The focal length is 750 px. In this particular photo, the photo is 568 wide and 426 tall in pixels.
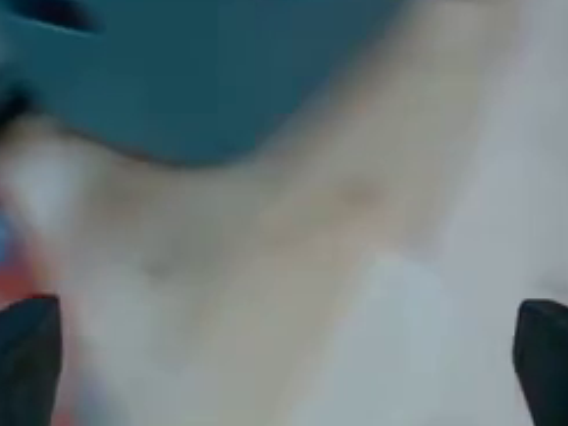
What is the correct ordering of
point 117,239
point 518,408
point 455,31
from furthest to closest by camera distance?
point 455,31 → point 117,239 → point 518,408

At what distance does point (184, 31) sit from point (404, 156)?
0.12 m

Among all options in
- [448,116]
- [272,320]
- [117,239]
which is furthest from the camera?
[448,116]

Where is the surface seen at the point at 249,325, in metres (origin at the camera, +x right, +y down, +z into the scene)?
(-0.015, 0.045, 0.300)

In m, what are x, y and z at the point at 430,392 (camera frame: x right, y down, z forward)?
(0.050, 0.063, 0.267)

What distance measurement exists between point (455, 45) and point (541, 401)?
36.2cm

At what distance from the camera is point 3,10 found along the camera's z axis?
0.35 meters

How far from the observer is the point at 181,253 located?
335 millimetres

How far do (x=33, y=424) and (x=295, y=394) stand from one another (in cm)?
18.9

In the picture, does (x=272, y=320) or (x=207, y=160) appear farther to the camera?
(x=207, y=160)

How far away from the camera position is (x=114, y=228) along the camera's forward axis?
0.35m

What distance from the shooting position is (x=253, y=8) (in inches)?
12.68

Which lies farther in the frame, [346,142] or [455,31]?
[455,31]

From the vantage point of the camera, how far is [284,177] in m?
0.37

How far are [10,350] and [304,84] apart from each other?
0.32 m

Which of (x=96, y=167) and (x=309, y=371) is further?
(x=96, y=167)

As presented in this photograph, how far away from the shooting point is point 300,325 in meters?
0.30

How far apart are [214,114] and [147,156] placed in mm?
53

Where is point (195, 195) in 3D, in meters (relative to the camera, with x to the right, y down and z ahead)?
(-0.044, -0.009, 0.366)

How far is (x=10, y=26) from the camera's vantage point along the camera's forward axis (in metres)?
0.36

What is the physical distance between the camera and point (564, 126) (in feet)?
1.21

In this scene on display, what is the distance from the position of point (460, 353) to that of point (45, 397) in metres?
0.21

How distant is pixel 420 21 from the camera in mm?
463
